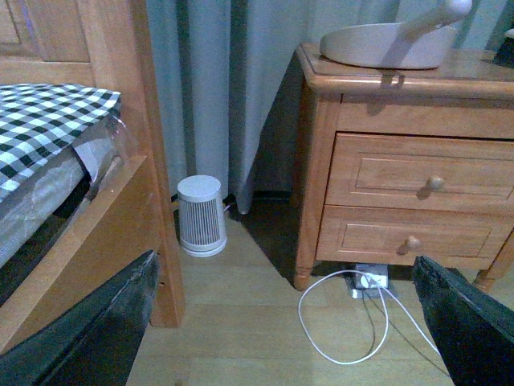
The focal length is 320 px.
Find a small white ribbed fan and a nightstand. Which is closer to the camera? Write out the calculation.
Small white ribbed fan: pixel (201, 215), depth: about 81.2 cm
Nightstand: pixel (401, 185), depth: about 59.0 cm
Depths: 59.0 < 81.2
Closer: nightstand
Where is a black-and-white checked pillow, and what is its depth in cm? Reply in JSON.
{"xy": [48, 121], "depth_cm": 31.7}
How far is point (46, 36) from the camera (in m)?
0.405
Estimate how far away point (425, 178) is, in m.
0.579
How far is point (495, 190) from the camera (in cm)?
58.4
